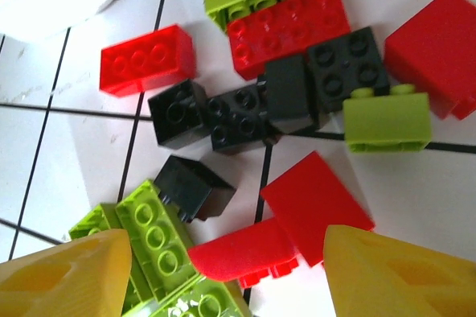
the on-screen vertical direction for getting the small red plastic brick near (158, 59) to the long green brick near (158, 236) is down
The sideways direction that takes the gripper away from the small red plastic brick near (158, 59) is right.
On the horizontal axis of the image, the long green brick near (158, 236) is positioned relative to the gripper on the left.
